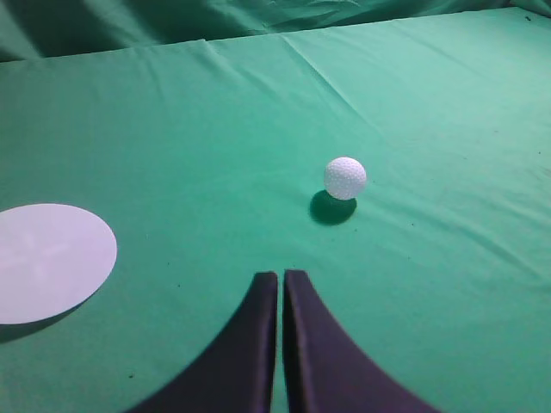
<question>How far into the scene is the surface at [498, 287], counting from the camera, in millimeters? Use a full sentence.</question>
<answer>The surface at [498, 287] is at a depth of 329 millimeters.</answer>
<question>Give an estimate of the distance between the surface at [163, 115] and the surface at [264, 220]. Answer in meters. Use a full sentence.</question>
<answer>The surface at [163, 115] and the surface at [264, 220] are 0.214 meters apart.</answer>
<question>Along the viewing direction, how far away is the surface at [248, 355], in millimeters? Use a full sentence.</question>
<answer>From the viewpoint of this photo, the surface at [248, 355] is 76 millimeters away.</answer>
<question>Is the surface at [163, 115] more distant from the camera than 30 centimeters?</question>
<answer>yes</answer>
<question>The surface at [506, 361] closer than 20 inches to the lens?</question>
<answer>yes</answer>
